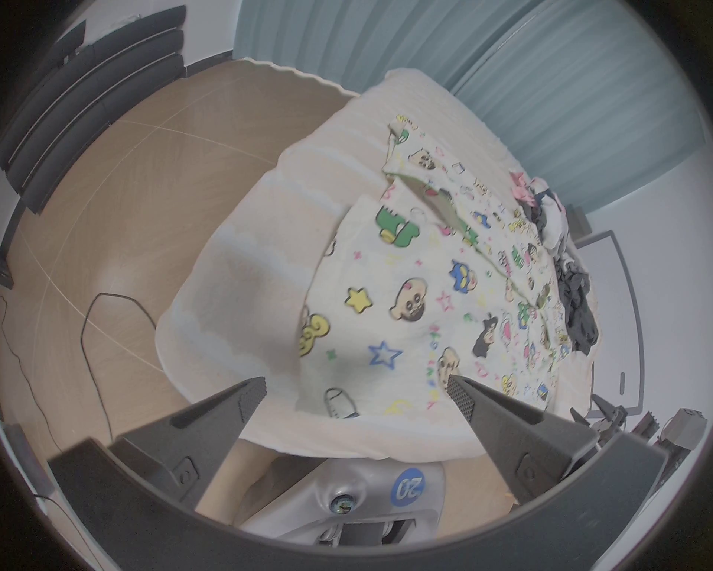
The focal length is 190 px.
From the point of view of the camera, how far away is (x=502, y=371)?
209 mm

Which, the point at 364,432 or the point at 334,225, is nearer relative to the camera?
the point at 364,432

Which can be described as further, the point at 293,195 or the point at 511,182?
the point at 511,182

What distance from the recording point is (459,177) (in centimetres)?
32.7

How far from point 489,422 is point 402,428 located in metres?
0.114

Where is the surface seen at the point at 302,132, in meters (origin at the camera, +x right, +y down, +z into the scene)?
(-0.257, -0.729, 0.760)

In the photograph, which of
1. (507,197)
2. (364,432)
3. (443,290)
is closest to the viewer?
(364,432)

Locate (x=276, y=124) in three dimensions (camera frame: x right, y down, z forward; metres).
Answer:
(-0.377, -0.761, 0.715)

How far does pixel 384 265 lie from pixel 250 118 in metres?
1.066

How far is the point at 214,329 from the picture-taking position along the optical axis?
115 mm

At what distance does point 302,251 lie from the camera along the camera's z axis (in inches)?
6.02

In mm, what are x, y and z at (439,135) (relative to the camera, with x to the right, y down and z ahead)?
(201, -362, 373)

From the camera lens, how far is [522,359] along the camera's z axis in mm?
246

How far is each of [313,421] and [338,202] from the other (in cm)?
19.3

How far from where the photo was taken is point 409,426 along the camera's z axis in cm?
14.2

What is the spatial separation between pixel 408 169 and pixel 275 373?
272mm

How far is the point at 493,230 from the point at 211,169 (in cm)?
88.0

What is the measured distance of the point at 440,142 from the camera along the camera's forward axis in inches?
13.99

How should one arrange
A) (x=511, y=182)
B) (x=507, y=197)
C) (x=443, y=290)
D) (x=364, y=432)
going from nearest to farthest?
1. (x=364, y=432)
2. (x=443, y=290)
3. (x=507, y=197)
4. (x=511, y=182)

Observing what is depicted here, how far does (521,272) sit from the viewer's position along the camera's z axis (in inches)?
12.60

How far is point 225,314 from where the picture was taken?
12.0cm

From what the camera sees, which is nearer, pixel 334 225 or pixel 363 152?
pixel 334 225

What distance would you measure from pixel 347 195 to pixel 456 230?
6.11 inches
